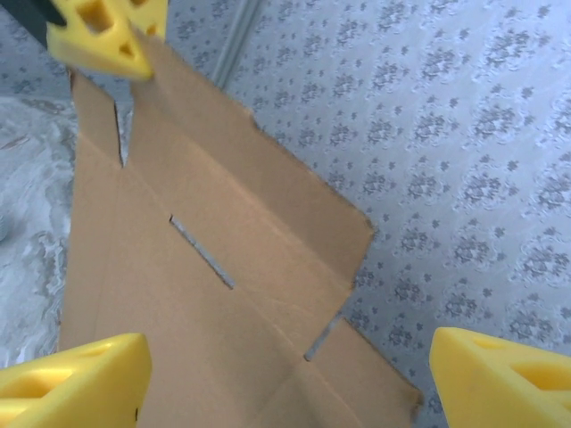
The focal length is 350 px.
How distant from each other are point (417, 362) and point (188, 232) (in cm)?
52.3

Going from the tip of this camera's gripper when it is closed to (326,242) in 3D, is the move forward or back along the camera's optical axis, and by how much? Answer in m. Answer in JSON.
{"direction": "forward", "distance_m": 0.038}

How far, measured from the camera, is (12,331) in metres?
0.429

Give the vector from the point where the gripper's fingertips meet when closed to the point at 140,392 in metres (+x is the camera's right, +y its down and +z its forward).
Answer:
(-0.039, 0.011, -0.003)

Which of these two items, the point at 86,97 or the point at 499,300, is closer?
the point at 86,97

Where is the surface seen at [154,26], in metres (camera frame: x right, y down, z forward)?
(-0.053, -0.076, 0.139)

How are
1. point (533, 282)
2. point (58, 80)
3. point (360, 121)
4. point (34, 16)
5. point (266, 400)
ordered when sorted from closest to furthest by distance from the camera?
point (34, 16)
point (266, 400)
point (533, 282)
point (360, 121)
point (58, 80)

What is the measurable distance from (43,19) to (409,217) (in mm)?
522

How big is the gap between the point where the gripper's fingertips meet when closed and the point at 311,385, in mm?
84

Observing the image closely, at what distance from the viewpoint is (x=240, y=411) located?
8.09 inches

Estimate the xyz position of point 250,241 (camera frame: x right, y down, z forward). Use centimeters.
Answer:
(-1.7, 1.2, 16.2)

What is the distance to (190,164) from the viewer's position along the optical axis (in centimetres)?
17.1

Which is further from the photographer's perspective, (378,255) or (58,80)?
(58,80)

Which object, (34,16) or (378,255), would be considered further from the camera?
(378,255)

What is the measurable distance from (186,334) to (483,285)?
423 mm

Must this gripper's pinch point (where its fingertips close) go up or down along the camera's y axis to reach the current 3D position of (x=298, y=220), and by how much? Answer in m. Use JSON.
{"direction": "up", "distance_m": 0.033}

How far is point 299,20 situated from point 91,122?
58.2 centimetres

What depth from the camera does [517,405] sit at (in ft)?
0.200

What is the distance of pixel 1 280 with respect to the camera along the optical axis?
455mm

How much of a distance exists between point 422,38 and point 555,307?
39.8cm

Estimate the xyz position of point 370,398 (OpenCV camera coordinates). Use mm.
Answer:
(34, 75, 141)

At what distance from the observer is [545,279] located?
0.422m

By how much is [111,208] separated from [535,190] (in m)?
0.460

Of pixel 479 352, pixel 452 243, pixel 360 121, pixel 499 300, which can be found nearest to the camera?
pixel 479 352

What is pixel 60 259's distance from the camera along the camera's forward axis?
50.5 cm

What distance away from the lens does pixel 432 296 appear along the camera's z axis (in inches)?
21.21

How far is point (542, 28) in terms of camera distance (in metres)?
0.395
